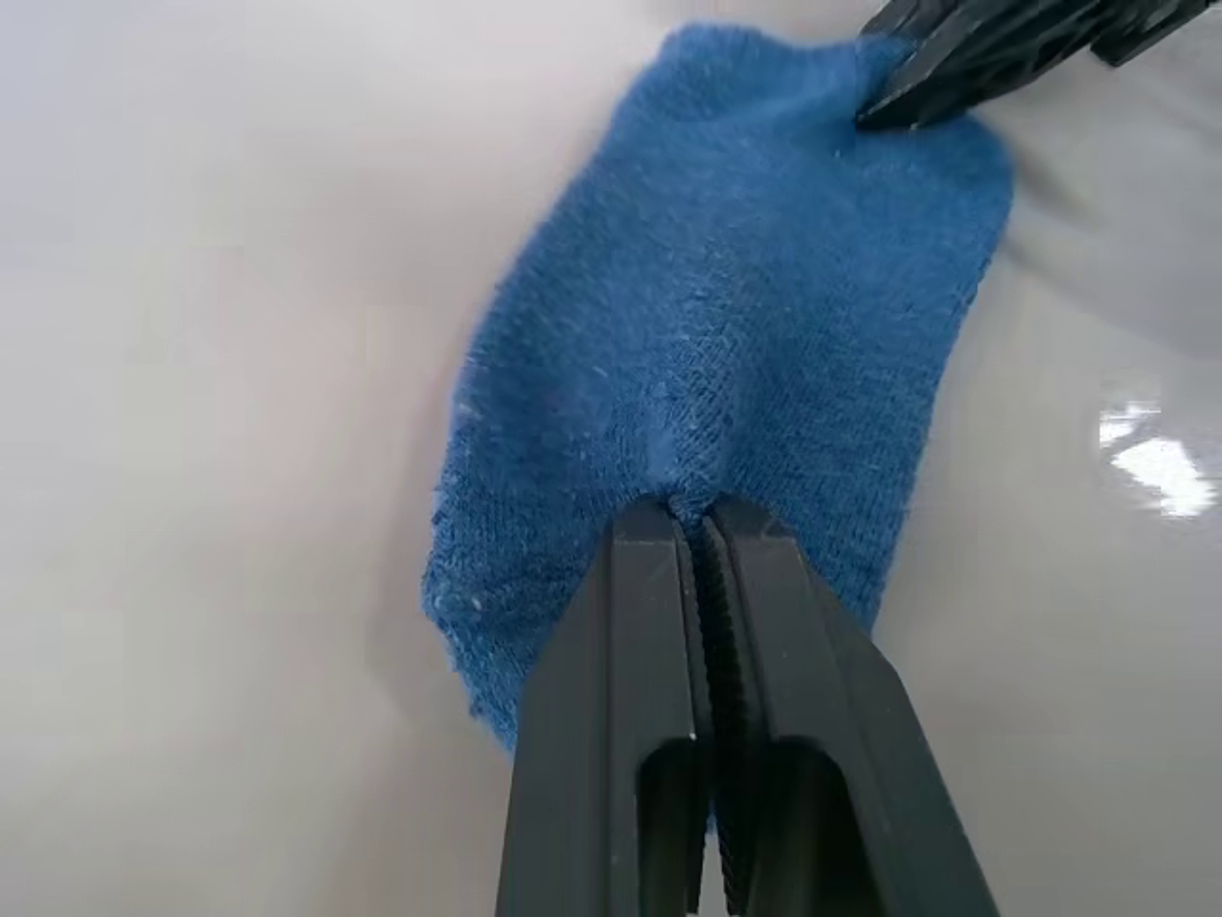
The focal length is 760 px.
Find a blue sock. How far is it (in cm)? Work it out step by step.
Pixel: (728, 316)
Opposite edges: (483, 324), (915, 466)
Size in the image = √((915 − 483)² + (466 − 324)²) = 455 px
True size ≈ 7.4 cm
Depth = focal length × true size / size in the image = 760 × 7.4 / 455 = 12.4 cm
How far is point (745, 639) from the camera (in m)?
0.068
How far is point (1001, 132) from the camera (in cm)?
17.9
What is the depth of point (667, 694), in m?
0.063
